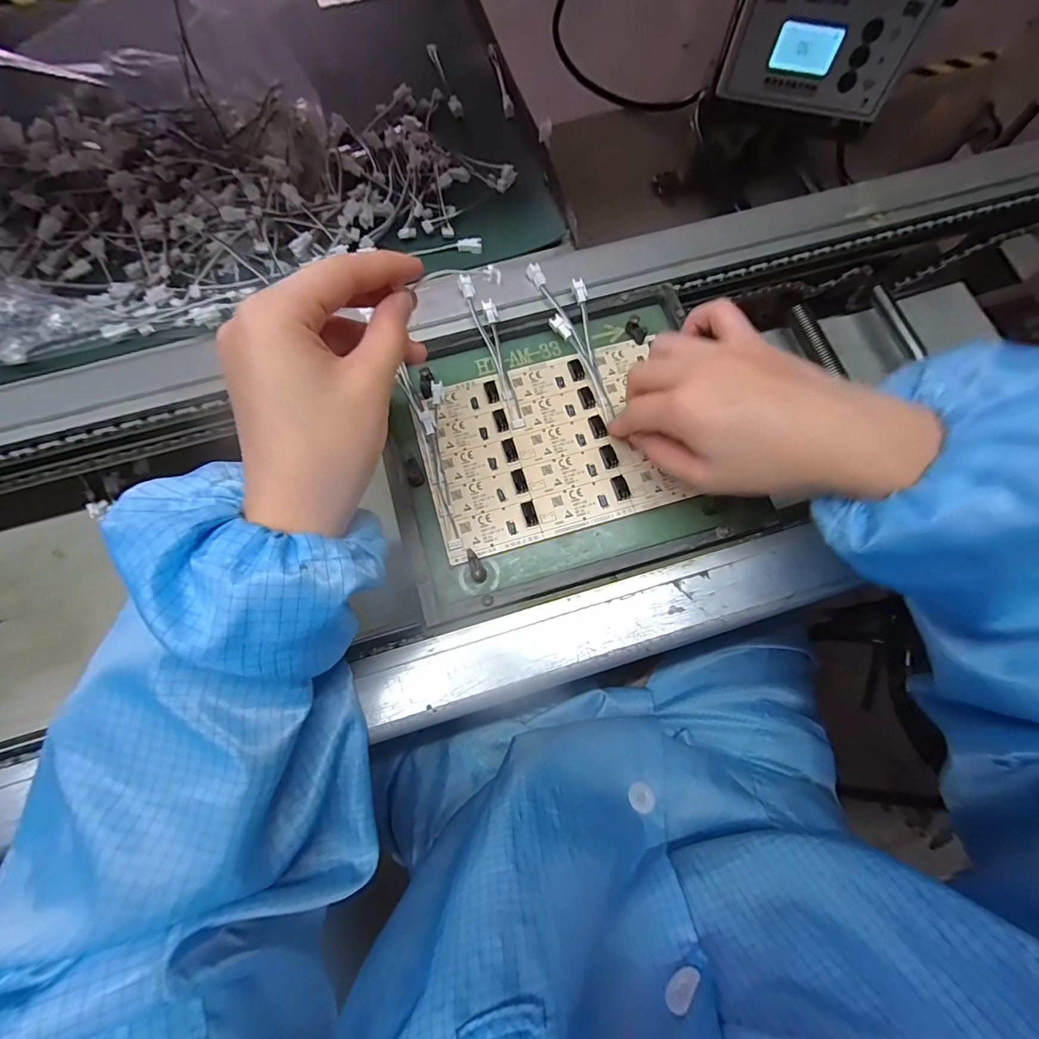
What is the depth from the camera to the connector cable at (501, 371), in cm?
32.7
